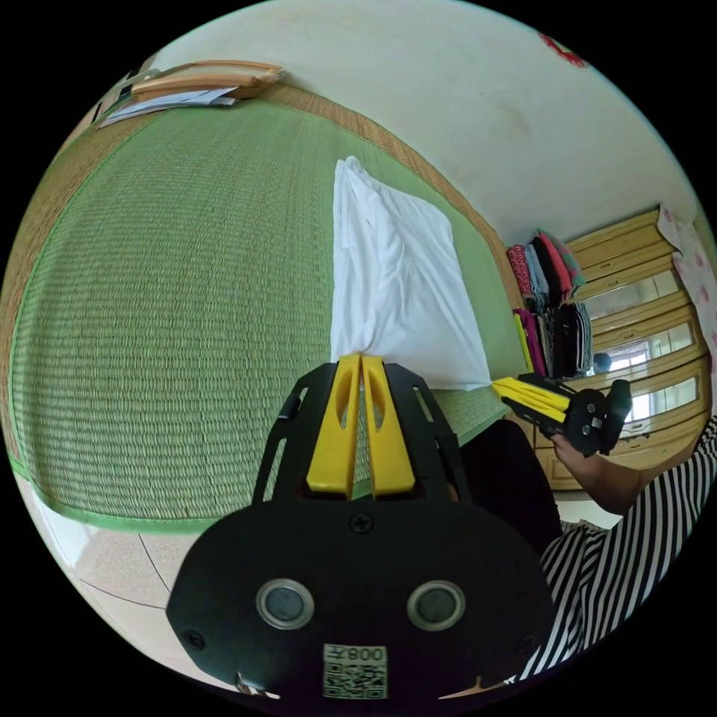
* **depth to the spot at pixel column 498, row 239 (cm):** 108
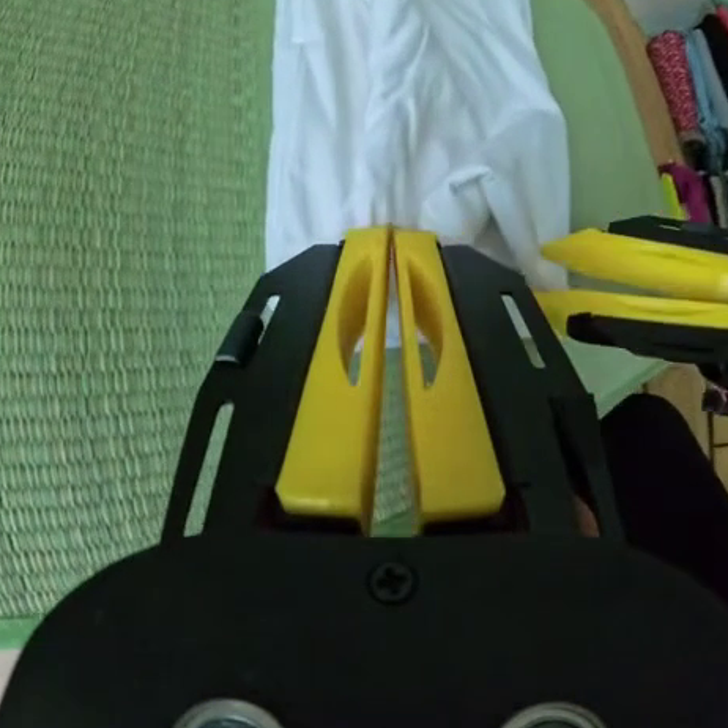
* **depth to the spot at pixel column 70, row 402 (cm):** 15
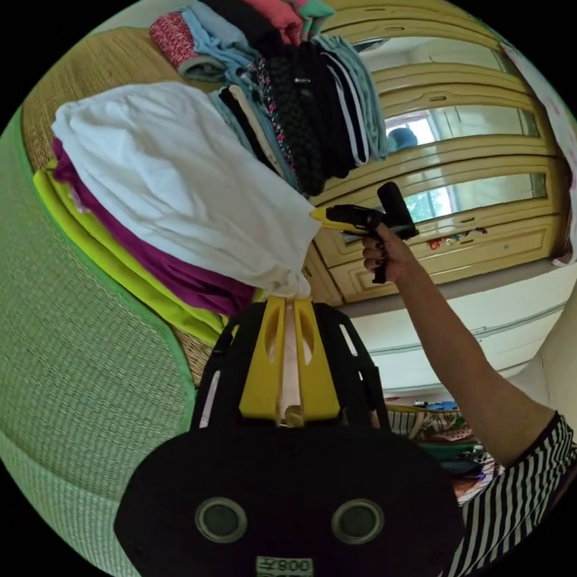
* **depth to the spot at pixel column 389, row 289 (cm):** 124
